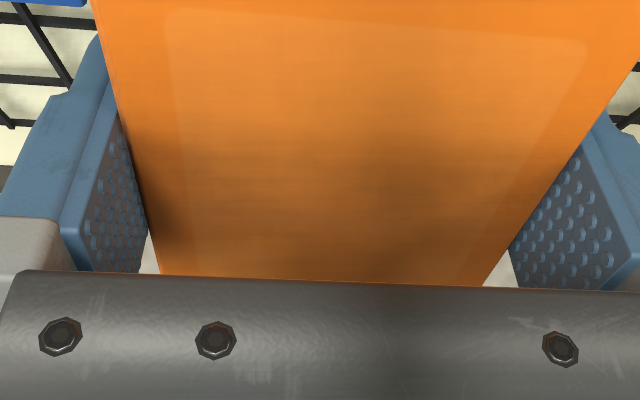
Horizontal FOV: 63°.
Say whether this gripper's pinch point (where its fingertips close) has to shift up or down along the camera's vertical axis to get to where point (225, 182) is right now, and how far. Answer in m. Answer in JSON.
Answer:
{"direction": "down", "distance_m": 0.018}

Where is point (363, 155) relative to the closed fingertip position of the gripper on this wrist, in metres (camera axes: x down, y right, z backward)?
(0.013, 0.004, 0.029)

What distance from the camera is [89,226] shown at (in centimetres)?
8.1

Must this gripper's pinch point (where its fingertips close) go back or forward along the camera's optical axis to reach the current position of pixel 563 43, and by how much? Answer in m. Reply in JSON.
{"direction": "back", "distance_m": 0.048}

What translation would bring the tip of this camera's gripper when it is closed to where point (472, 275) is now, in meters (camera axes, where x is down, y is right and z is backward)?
(0.042, 0.035, -0.007)

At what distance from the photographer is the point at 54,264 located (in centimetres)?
7.7

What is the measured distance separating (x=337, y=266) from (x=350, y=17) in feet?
0.230

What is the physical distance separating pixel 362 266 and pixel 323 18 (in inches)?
2.79

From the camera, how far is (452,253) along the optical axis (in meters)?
0.128

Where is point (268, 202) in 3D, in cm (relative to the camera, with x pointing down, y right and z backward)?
(0.1, -1.1, -11.1)

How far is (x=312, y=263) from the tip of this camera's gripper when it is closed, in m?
0.038

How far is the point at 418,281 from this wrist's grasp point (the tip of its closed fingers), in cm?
4.9

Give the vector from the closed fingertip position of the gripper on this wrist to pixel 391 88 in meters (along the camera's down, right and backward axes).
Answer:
(0.003, 0.007, 0.041)

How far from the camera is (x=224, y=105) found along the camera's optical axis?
9.0 cm

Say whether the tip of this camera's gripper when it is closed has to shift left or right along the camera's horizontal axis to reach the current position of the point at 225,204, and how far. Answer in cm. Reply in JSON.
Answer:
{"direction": "left", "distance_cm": 2.5}

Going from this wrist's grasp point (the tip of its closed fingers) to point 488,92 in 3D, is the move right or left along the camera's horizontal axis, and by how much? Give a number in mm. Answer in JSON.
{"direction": "right", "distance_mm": 24}

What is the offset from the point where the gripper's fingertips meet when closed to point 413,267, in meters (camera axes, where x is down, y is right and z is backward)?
(0.039, 0.019, -0.004)

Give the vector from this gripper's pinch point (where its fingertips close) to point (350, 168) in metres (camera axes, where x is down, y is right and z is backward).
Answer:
(0.016, 0.001, 0.026)

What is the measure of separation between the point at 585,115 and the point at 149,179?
0.083 meters

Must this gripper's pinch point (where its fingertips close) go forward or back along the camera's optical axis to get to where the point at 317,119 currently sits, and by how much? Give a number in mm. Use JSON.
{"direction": "back", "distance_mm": 36}
